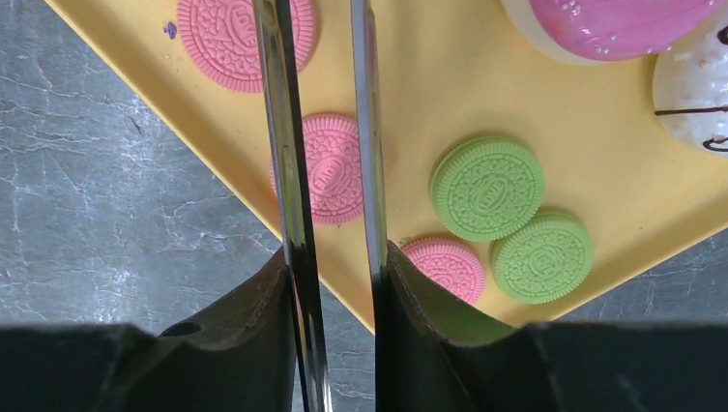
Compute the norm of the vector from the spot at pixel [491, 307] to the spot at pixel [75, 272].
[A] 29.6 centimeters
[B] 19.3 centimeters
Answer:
[B] 19.3 centimeters
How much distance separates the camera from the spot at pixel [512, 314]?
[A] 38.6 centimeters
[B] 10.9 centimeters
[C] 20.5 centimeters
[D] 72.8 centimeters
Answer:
[C] 20.5 centimeters
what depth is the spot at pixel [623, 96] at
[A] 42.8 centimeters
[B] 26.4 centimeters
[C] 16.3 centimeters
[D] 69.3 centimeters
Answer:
[C] 16.3 centimeters
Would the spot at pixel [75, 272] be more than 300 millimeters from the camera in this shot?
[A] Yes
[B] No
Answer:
[B] No
